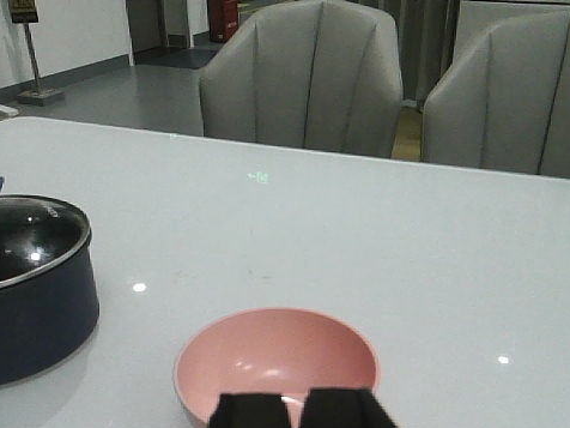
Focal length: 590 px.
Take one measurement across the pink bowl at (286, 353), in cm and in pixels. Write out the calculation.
True span ≈ 13.3 cm
Edge pixels: (178, 361), (379, 374)
Span in the image = √((379 − 178)² + (374 − 361)²) = 201 px
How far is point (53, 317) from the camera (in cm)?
45.4
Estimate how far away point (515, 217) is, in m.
0.71
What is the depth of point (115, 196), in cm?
78.2
